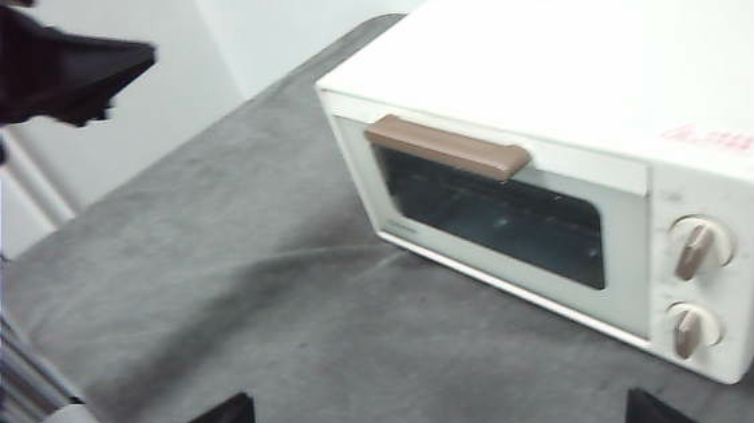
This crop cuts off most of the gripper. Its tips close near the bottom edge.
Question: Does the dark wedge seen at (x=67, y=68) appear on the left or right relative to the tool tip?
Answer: left

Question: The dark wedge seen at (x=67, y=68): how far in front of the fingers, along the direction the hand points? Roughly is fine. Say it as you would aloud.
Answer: thirty-one centimetres

